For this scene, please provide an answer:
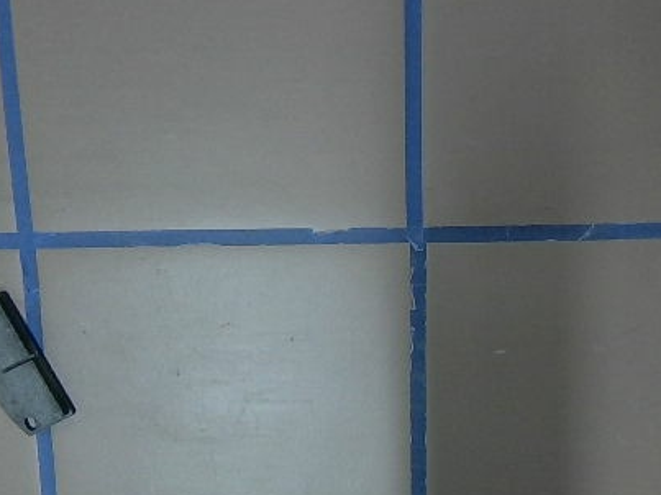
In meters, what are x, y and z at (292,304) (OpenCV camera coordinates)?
(-0.023, 0.035, 0.470)

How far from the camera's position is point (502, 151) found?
1.484ft

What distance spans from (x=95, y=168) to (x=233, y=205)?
0.085 metres

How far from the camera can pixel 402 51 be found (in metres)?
0.450

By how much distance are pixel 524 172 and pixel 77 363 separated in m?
0.299

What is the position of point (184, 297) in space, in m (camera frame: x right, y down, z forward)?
(-0.090, 0.031, 0.473)

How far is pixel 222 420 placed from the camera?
0.481 m

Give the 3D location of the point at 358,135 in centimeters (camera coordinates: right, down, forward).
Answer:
(1.7, -6.6, 45.6)

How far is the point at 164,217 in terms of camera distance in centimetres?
46.9

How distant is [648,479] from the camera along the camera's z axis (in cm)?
46.9

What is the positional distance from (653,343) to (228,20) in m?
0.321

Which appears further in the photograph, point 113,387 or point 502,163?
point 113,387

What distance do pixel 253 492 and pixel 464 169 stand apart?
0.245 metres

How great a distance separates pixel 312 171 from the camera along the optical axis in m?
0.460

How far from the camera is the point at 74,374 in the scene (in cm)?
48.3

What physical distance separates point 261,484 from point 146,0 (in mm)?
303

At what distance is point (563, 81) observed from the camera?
44.6 centimetres

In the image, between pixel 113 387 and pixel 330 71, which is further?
pixel 113 387

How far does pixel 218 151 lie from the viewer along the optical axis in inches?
18.21

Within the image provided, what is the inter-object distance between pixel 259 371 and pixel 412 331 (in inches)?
3.89
